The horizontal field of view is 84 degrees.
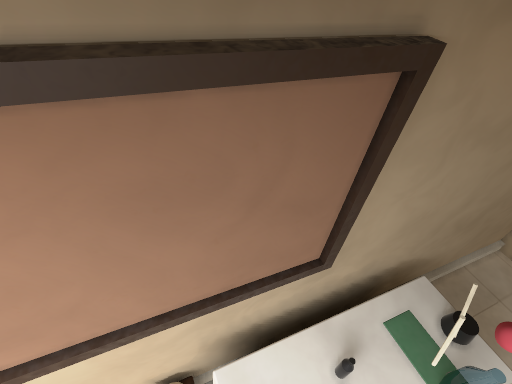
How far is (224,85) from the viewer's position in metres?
0.61

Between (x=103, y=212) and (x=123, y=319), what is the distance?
62.3cm

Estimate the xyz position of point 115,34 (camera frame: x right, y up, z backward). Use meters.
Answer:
(-0.275, 0.308, -0.559)

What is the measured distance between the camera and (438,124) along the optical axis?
125.3cm

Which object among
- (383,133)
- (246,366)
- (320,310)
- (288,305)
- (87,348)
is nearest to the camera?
(383,133)

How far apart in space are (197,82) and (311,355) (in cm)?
176.0

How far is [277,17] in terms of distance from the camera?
0.66m

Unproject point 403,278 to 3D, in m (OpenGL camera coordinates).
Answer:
(1.522, -0.893, -2.946)

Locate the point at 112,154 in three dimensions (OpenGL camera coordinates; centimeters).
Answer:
(-33.1, 8.7, -65.9)

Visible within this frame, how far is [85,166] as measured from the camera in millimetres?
652

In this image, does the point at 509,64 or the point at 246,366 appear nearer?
the point at 509,64

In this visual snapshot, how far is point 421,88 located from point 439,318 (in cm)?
183.0

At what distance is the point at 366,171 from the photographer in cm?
109.9

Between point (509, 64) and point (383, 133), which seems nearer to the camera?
point (383, 133)

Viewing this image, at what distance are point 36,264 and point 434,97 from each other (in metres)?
1.45

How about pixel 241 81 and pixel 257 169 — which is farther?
pixel 257 169

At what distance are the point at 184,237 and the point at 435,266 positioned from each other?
323.4 cm

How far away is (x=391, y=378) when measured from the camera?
5.604 feet

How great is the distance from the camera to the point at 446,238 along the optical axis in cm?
258.3

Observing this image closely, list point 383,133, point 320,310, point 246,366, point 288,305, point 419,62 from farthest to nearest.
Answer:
point 320,310, point 288,305, point 246,366, point 383,133, point 419,62

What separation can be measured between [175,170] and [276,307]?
60.05 inches

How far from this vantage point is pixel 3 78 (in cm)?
45.4

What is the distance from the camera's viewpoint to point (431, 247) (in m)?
2.58
